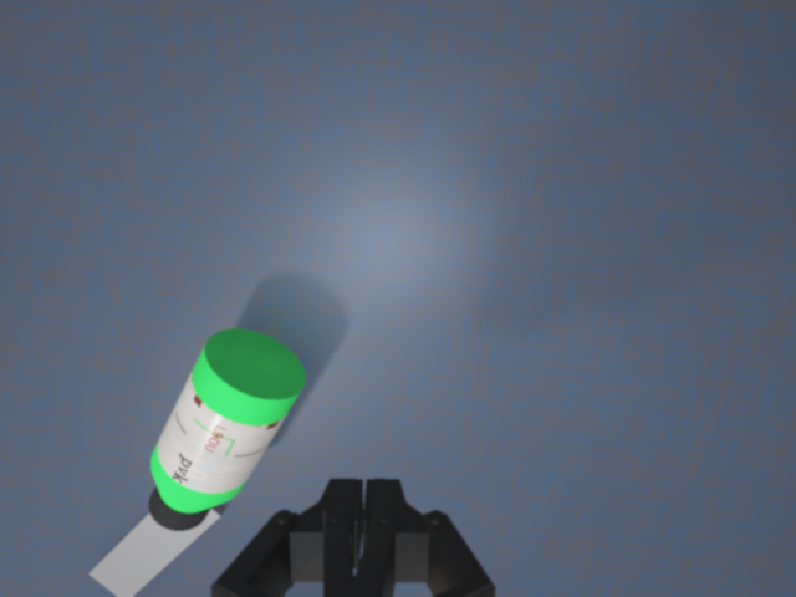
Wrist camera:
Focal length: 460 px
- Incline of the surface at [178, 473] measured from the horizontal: 8 deg
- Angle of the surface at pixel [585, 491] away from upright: 90 deg
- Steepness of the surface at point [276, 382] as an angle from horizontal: 90 deg
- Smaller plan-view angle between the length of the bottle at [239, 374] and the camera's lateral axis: 59 deg
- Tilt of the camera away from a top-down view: 20 deg
